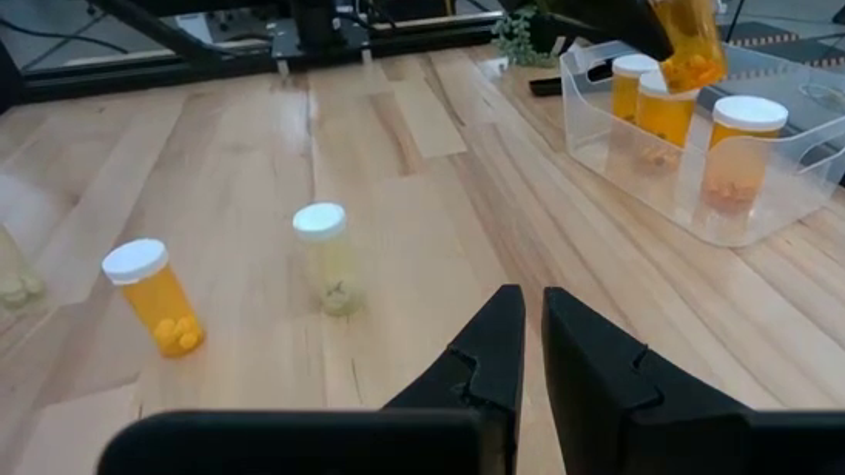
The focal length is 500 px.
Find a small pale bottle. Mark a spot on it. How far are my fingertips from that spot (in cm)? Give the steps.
Where the fingertips would meet: at (538, 303), depth ≈ 10.9 cm
Small pale bottle: at (319, 218), depth ≈ 26.7 cm
Ahead = object depth - fingertip depth = 26.7 - 10.9 = 15.8 cm
Right of the fingertips ≈ -10.1 cm
Down from the fingertips ≈ -1.9 cm
Total distance = sqrt(ahead^2 + right^2 + down^2) = sqrt(15.8^2 + (-10.1)^2 + (-1.9)^2) = 18.8 cm
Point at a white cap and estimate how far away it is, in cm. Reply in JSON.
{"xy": [134, 261], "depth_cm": 24.0}
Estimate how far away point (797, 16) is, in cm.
374.6
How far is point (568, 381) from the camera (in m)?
0.085
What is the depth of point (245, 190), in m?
0.413
